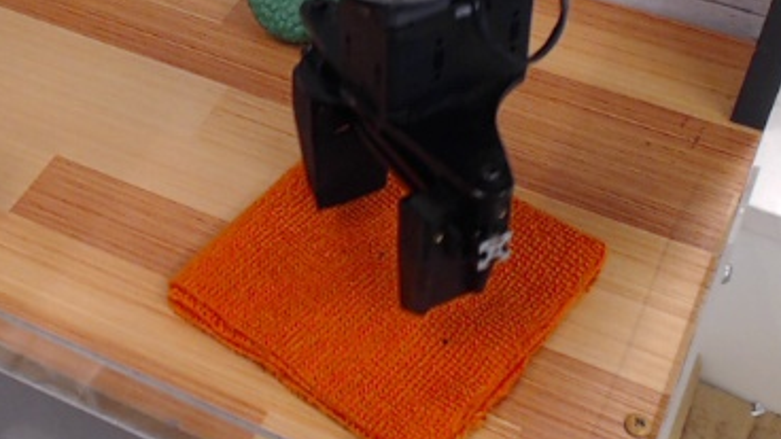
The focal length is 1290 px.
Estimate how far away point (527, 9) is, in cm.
35.4
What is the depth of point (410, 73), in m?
0.35
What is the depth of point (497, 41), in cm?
35.6
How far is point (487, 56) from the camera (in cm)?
35.8
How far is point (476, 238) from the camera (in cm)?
34.4
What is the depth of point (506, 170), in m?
0.34
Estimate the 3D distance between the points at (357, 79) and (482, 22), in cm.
3.9
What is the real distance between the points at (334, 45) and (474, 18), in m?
0.05
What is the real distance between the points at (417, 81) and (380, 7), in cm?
3.1
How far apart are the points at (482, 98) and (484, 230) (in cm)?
3.9
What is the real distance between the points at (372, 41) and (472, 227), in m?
0.06
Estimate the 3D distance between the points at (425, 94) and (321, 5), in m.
0.06
